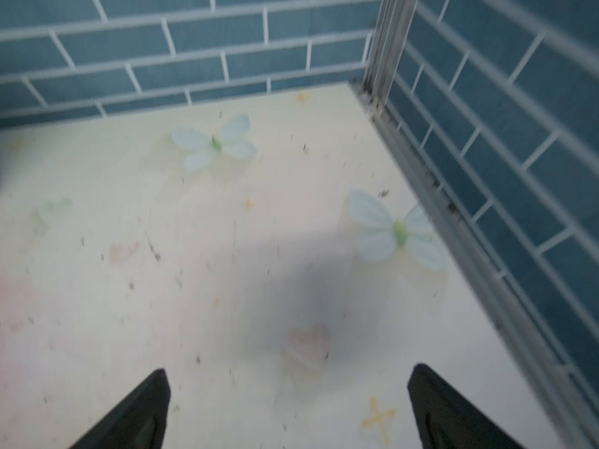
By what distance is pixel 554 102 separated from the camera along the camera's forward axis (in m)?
0.226

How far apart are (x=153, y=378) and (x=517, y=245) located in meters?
0.338

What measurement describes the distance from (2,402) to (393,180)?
0.410 metres

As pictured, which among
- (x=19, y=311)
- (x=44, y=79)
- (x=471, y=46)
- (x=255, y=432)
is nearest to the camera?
(x=255, y=432)

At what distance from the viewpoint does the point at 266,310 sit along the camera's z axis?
0.738 ft

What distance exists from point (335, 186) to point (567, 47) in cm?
20.9

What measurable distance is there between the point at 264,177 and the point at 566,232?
11.50 inches

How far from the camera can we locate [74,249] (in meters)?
0.248

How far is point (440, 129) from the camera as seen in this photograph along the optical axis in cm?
35.1

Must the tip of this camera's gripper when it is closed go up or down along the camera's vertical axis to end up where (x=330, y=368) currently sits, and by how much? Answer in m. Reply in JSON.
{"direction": "down", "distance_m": 0.055}

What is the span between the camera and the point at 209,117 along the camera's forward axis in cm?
37.2

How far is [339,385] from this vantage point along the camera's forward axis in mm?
197

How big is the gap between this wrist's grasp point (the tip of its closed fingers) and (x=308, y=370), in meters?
0.122

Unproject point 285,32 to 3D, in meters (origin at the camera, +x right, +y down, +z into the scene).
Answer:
(-0.022, -0.259, 0.372)

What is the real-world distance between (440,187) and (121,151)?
0.435m

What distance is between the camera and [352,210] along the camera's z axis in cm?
28.7

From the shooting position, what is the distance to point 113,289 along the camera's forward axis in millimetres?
229

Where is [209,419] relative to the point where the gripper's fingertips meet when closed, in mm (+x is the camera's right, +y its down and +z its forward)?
(-63, 83, 88)

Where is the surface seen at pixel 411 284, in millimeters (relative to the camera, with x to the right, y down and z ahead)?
(105, 54, 246)

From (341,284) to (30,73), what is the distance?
1.543ft

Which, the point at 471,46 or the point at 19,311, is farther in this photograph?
the point at 471,46

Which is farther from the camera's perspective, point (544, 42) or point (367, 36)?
point (367, 36)

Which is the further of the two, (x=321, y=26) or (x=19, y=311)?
(x=321, y=26)

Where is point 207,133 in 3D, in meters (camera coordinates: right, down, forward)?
(-0.131, -0.121, 0.354)

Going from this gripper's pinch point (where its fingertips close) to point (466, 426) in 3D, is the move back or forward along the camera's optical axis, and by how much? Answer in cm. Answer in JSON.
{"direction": "back", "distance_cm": 2.6}

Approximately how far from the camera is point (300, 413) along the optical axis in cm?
18.5

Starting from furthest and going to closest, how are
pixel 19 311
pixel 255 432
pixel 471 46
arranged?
pixel 471 46 → pixel 19 311 → pixel 255 432
